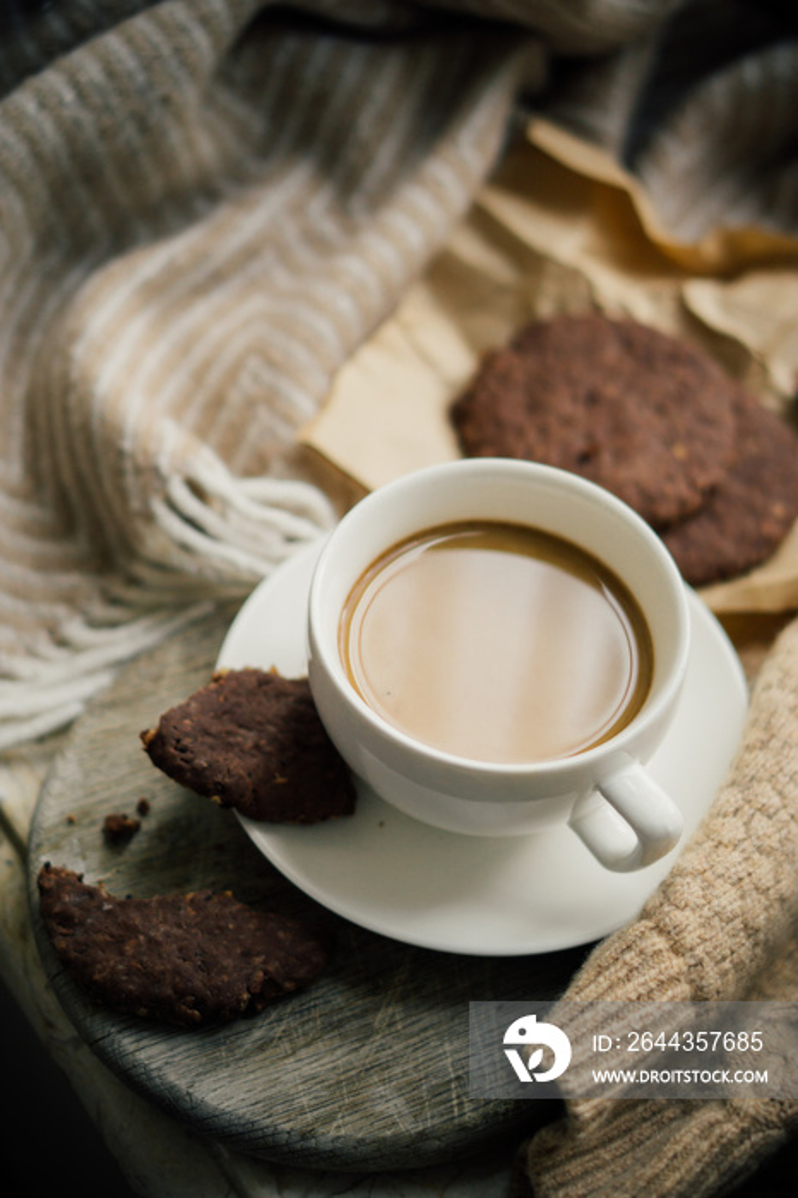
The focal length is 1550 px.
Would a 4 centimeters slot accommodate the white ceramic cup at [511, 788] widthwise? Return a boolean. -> false
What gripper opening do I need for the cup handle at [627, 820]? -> 2.8 centimeters
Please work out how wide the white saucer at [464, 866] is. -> 12.4 centimeters
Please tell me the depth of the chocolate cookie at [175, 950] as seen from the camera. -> 41.6 centimeters
